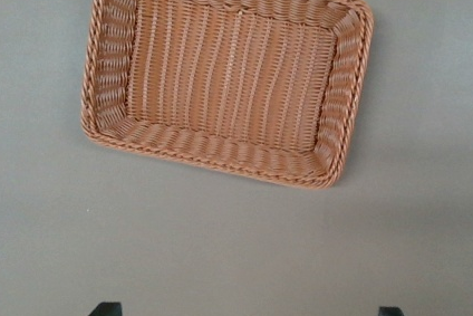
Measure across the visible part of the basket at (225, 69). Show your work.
Real span ≈ 34.6 cm
Opposite edges: (89, 40), (358, 97)
Apparent span = √((358 − 89)² + (97 − 40)²) = 275 px
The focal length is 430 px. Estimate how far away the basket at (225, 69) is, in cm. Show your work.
Depth = focal length × real span / apparent span = 430 × 34.6 / 275 = 54.1 cm
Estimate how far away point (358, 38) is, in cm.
53.3
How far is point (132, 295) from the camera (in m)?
0.65
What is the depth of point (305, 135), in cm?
60.8
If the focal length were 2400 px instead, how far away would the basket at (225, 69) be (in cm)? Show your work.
Depth = focal length × real span / apparent span = 2400 × 34.6 / 275 = 302.0 cm
